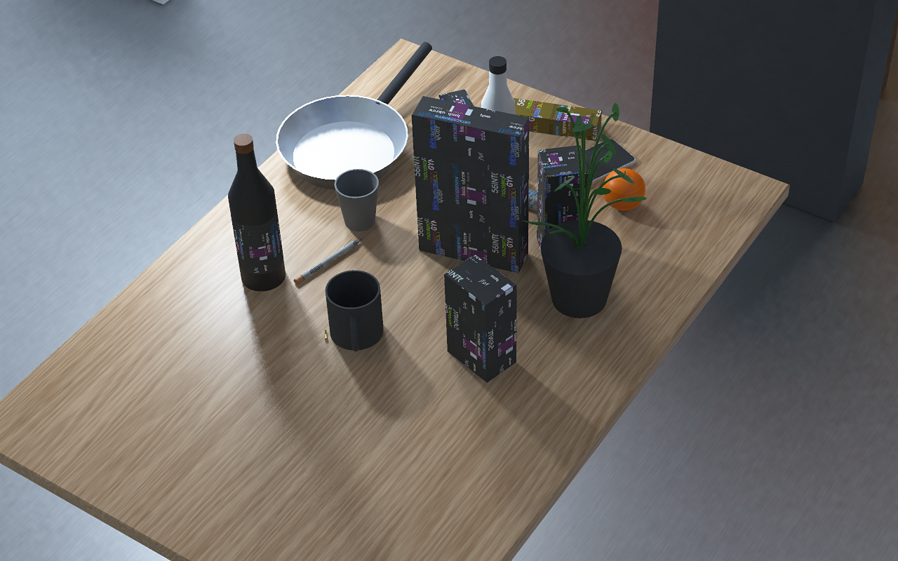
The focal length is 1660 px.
- I want to know how far the point at (85, 228) is from the mug located at (354, 310). Answer in cm.
- 178 centimetres.
- Please report the distance between the lens and the pan located at (346, 132). Answer in cm.
- 308 centimetres.
- Could you estimate how far the point at (332, 289) is from the camera, in cm?
- 269 centimetres.
